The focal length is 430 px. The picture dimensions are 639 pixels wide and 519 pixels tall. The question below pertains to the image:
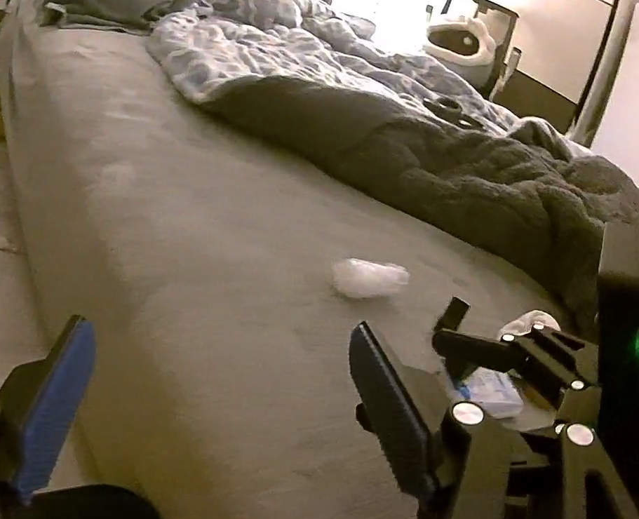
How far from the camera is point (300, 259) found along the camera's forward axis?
1.325 ft

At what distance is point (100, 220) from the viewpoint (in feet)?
1.294

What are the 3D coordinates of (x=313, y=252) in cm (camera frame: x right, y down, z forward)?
(-0.6, -0.7, 42.0)

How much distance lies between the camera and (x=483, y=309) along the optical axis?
1.449ft

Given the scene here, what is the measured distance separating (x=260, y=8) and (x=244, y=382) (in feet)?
4.743

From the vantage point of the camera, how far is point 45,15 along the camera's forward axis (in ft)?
2.695

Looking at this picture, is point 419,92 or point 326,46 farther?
point 326,46

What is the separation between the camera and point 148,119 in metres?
0.540

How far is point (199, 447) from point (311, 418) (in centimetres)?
7.7

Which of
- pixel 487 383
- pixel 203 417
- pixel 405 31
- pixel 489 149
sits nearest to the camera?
pixel 203 417

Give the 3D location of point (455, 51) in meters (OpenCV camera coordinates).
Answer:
(0.743, -1.010, 1.941)

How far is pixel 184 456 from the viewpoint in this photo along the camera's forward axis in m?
0.272

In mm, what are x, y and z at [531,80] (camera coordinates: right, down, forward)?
(1179, -881, 1955)

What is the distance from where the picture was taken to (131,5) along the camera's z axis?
3.116 feet

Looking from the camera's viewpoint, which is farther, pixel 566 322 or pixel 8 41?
pixel 8 41

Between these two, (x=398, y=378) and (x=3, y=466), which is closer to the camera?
(x=3, y=466)

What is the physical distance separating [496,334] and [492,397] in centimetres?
11.2

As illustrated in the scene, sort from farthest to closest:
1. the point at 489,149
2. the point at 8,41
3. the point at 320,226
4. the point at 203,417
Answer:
the point at 8,41, the point at 489,149, the point at 320,226, the point at 203,417

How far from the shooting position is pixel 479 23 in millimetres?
1788

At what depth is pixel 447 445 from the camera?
3.18 inches

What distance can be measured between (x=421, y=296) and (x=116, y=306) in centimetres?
28.9

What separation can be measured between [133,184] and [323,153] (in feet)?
0.832

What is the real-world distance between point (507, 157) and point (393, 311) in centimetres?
40.8
